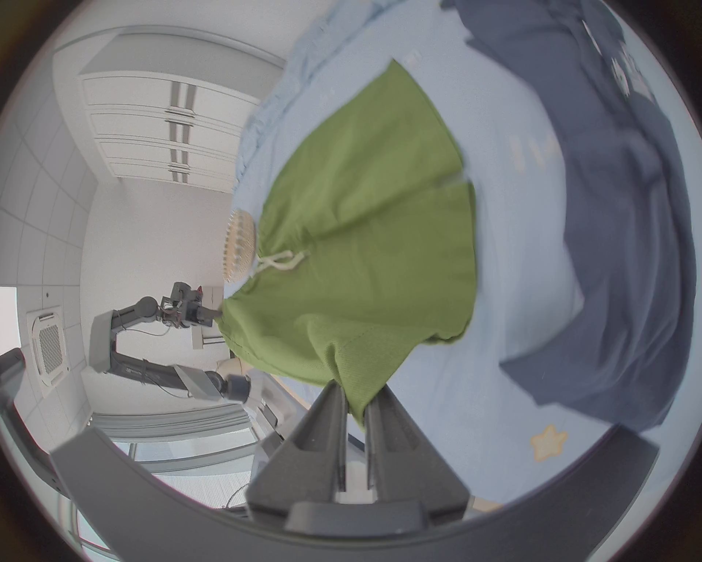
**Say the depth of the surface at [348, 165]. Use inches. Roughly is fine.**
9 in or so.

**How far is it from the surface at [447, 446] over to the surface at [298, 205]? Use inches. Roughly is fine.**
approx 15 in

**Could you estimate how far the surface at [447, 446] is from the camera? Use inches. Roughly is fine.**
Somewhere near 6 in.

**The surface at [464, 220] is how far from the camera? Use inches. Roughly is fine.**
It's 6 in away.

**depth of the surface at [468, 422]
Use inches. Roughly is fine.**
Roughly 5 in.

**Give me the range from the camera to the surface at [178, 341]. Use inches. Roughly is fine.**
It's about 92 in away.

